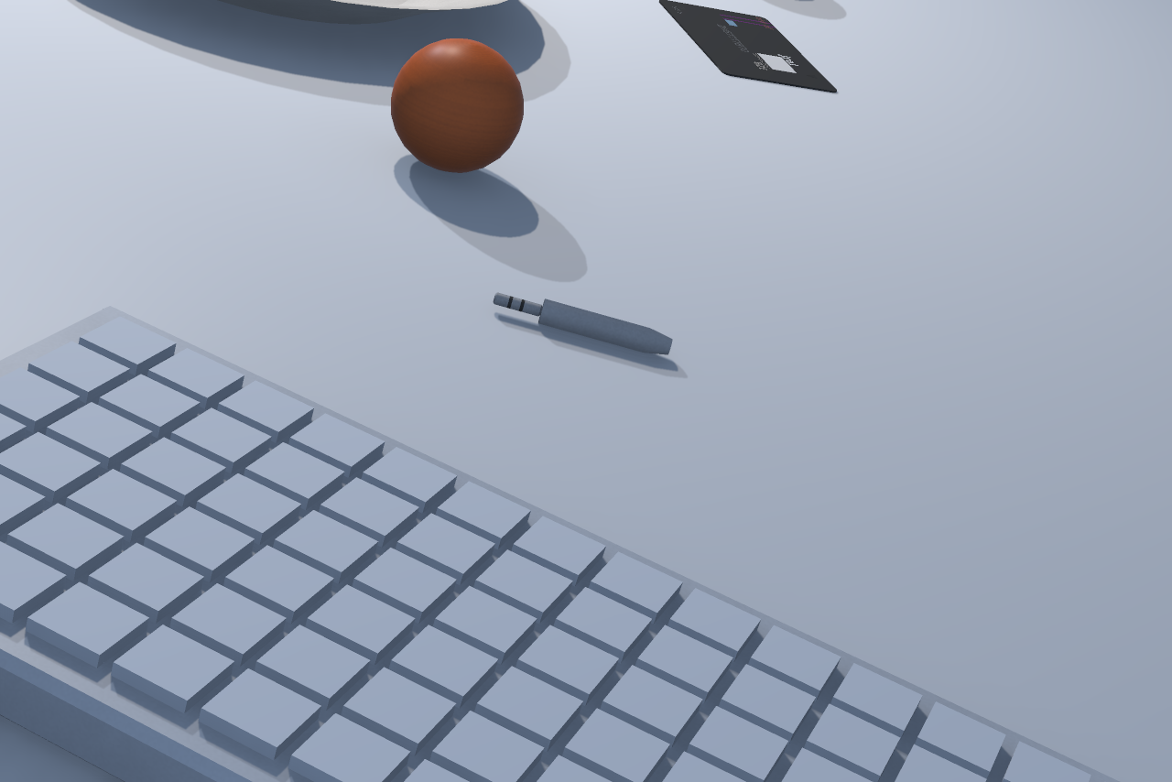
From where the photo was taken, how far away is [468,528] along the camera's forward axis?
44.9 cm

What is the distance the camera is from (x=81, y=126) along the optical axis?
0.619m

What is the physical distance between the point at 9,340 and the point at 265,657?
0.491 ft

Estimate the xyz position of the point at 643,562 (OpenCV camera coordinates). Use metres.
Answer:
(0.013, 0.038, 0.459)

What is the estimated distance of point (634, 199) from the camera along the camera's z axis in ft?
2.268

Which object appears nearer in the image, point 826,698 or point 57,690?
point 57,690

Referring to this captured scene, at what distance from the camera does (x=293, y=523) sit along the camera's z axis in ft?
1.425

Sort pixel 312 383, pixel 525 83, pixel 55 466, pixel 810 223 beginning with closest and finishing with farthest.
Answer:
pixel 55 466 → pixel 312 383 → pixel 810 223 → pixel 525 83

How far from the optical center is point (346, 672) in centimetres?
38.9

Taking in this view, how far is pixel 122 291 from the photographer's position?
1.753ft

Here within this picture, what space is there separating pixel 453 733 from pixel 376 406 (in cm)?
15.2

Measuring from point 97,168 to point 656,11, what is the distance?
359 mm

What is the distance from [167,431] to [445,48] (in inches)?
9.15

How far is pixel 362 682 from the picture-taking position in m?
0.392

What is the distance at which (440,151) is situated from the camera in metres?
0.647

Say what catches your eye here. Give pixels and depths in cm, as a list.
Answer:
- ball [457, 105]: 63.9 cm

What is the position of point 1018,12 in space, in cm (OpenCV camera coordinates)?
(22.7, -19.8, 107.6)

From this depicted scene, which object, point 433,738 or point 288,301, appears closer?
point 433,738
